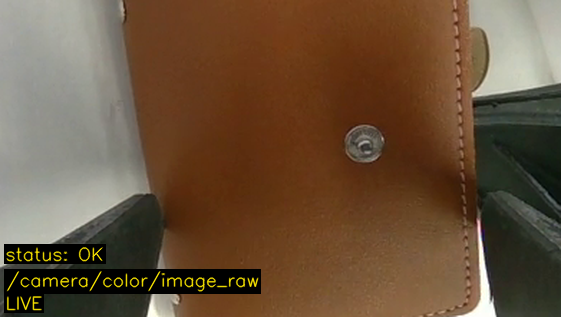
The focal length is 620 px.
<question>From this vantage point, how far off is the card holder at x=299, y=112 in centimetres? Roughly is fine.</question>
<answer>14</answer>
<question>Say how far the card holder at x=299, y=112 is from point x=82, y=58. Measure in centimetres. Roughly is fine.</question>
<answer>5</answer>
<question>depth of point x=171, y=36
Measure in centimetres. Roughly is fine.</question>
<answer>14</answer>
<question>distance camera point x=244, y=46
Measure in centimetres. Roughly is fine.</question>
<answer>14</answer>
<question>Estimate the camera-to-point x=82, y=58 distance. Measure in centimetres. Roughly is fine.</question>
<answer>15</answer>
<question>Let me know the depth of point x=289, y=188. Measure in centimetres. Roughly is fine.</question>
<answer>15</answer>
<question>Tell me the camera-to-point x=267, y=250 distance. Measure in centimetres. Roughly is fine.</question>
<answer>15</answer>
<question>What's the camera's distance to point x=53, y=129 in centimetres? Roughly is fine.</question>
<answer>15</answer>
